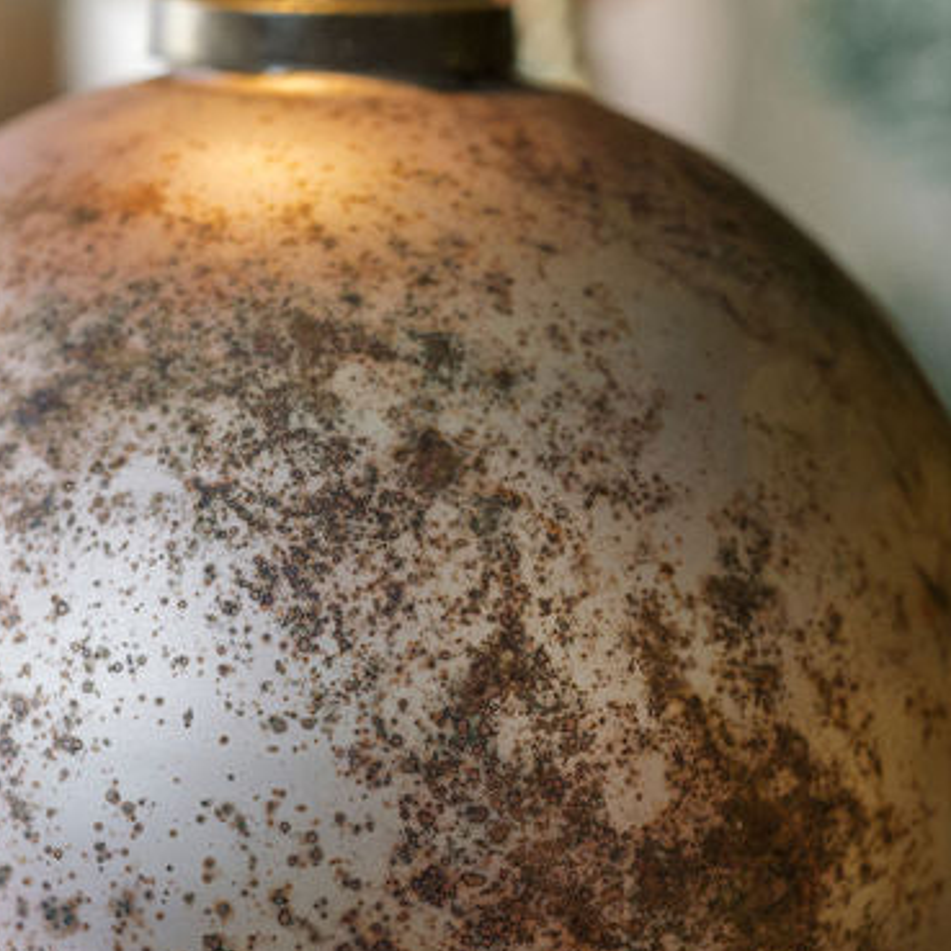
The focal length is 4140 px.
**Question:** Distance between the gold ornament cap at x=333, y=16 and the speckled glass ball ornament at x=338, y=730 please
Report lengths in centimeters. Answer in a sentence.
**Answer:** The distance from the gold ornament cap at x=333, y=16 to the speckled glass ball ornament at x=338, y=730 is 5.3 cm.

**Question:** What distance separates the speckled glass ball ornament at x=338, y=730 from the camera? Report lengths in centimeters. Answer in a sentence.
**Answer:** The camera sees the speckled glass ball ornament at x=338, y=730 at a depth of 23.4 cm.

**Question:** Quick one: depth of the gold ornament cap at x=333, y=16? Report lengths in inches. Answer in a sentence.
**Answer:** The gold ornament cap at x=333, y=16 lies at roughly 10.5 in from the camera.

